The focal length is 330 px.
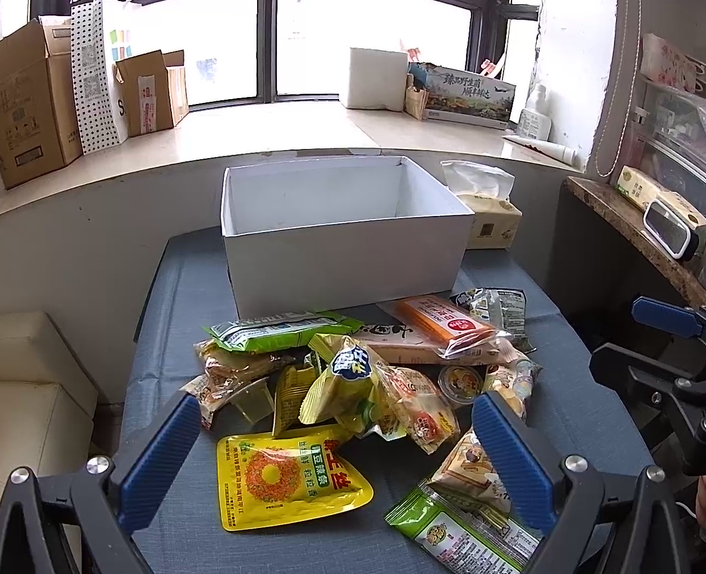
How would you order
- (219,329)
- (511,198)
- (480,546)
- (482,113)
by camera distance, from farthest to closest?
(482,113) > (511,198) > (219,329) > (480,546)

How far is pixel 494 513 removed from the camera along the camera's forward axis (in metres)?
0.203

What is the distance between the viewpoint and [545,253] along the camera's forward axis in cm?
78.1

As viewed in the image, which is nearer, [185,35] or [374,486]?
[374,486]

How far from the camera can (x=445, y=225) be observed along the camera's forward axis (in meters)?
0.366

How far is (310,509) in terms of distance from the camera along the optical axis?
0.694 ft

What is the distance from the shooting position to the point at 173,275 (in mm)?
430

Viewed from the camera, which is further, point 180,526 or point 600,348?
point 180,526

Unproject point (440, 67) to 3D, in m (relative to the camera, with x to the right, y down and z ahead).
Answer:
(0.229, -0.566, 0.690)

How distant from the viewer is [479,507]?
0.204 m

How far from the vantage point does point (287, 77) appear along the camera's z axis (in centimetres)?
86.8

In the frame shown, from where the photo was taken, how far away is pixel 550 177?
2.054 ft

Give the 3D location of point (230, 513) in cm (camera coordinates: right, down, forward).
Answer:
(-9.7, 18.2, 20.5)

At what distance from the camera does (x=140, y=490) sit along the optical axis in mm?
59

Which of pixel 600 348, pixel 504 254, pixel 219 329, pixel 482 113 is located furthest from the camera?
pixel 482 113

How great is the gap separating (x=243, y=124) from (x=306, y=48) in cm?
43.0

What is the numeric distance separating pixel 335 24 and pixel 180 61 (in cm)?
48.1

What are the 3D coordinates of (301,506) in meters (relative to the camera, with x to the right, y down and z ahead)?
(-0.039, 0.171, 0.213)

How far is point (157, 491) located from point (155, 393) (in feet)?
0.878

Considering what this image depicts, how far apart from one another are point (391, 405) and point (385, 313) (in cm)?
17.4

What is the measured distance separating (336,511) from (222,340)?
177 millimetres

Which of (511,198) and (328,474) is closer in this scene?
(328,474)

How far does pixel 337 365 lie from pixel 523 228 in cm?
64.8
